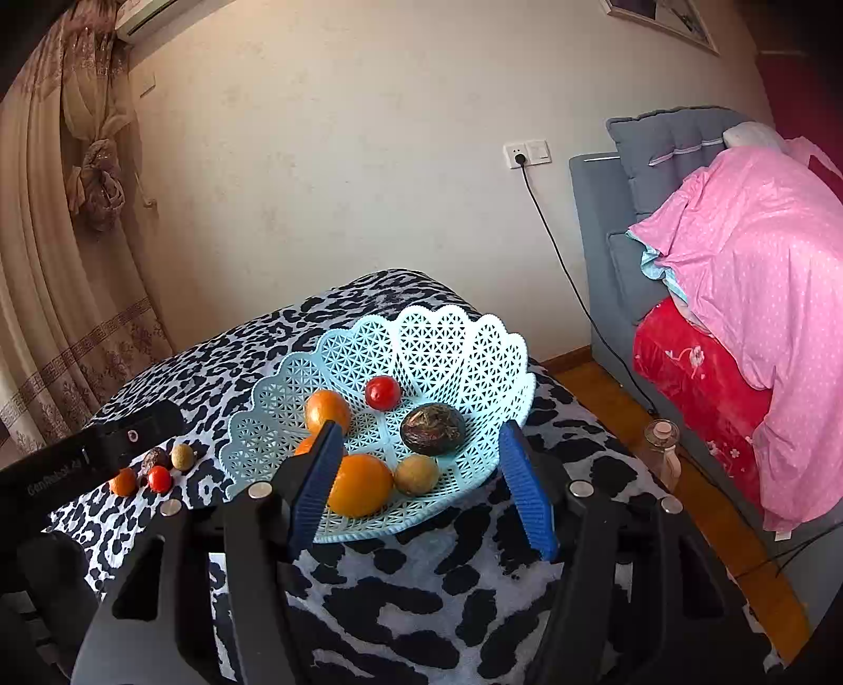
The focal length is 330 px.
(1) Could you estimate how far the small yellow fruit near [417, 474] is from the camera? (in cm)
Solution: About 17.2cm from the camera.
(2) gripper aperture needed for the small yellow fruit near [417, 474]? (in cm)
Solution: Just about 2.6cm.
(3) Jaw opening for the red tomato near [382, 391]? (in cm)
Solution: It's about 2.9cm across.
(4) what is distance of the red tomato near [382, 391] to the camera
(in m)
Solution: It's about 0.254m away.
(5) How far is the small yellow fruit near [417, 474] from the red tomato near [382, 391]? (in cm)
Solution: Roughly 9.3cm in a straight line.
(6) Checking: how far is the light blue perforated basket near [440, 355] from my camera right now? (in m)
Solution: 0.272m.
